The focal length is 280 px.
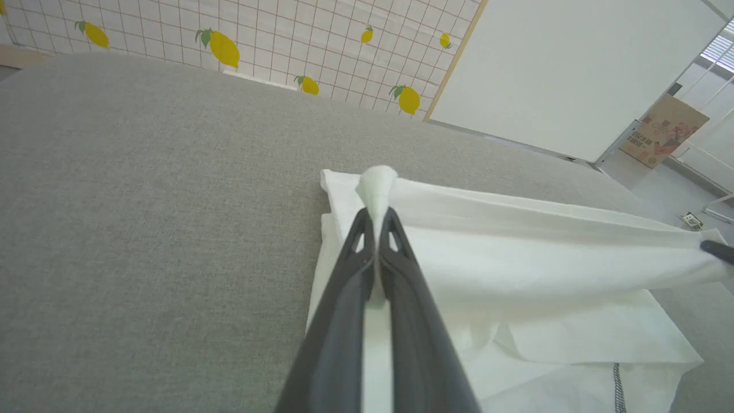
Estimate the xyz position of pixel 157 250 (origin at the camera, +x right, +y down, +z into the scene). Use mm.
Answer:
(-145, 37, 195)

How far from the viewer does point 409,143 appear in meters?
0.402

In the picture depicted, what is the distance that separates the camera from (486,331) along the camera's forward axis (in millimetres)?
223

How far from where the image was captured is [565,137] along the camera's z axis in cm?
141.8

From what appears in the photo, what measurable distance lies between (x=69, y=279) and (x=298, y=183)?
175 millimetres

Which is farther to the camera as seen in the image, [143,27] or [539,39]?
[539,39]

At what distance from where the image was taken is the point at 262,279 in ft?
0.668

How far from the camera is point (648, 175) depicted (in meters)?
2.052

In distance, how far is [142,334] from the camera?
160mm

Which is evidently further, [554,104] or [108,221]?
[554,104]

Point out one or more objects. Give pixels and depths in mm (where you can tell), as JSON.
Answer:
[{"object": "garment", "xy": [515, 276]}, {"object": "lemon-print grid wall", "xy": [258, 39], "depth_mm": 813}]

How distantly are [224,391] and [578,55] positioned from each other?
4.987ft

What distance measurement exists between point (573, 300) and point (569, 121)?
56.08 inches

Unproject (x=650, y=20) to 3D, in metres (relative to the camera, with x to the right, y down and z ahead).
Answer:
(1.131, -0.701, 1.042)

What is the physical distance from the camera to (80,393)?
0.133 metres

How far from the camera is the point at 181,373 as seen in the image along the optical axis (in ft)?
0.505

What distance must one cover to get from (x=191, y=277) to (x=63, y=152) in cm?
16.8

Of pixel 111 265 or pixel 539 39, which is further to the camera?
pixel 539 39
